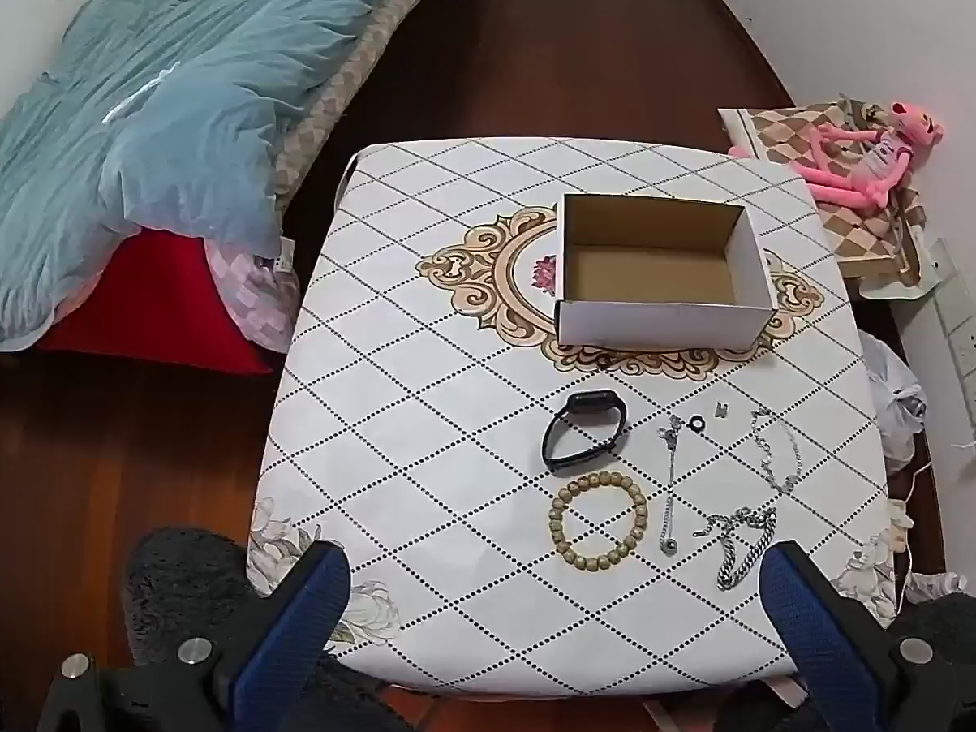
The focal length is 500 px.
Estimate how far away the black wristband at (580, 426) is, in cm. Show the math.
Actual size: about 7.3 cm
Edges: (542, 438), (626, 413)
Size in the image = sqrt((626 - 542)^2 + (438 - 413)^2) = 88 px
Distance from the camera = focal length * actual size / size in the image = 500 * 7.3 / 88 = 41.5 cm
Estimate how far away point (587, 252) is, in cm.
47.2
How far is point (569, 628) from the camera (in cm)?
34.2
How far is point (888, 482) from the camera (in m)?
0.807
